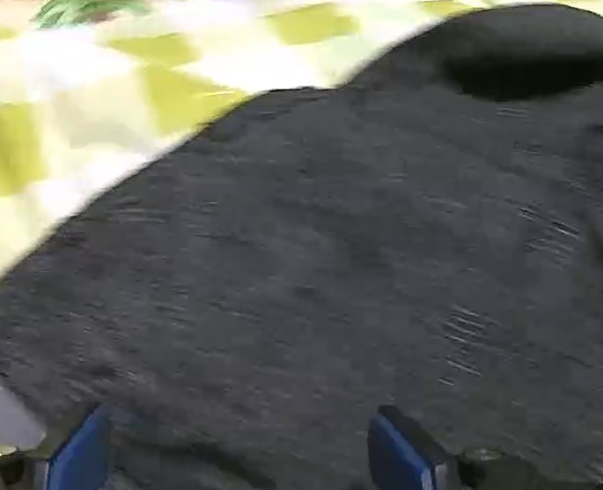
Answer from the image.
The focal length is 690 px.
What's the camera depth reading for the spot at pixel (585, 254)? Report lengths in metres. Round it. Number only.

0.26

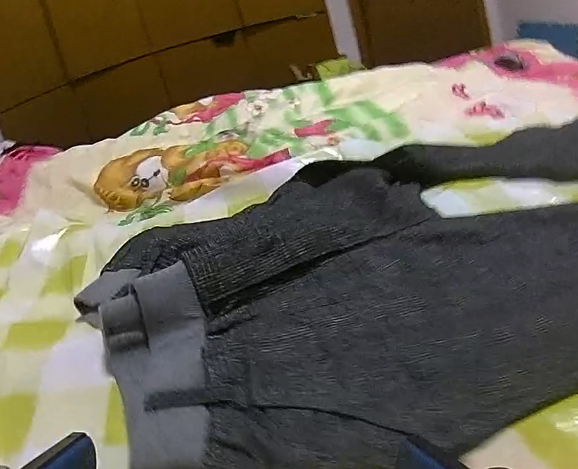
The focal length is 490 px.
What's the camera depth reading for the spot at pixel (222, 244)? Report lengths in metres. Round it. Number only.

0.34

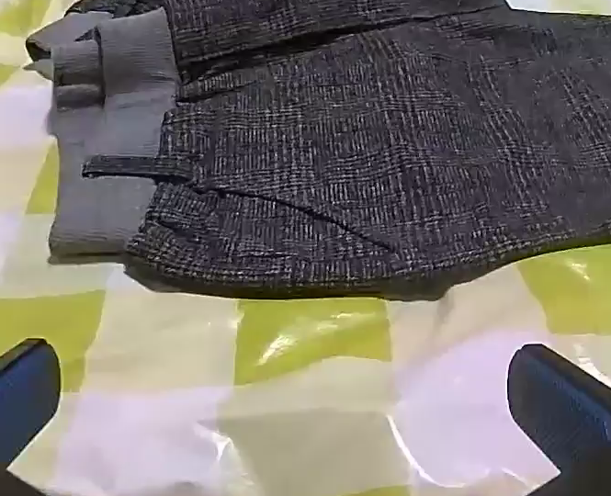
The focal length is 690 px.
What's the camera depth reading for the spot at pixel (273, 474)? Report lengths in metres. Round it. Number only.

0.20

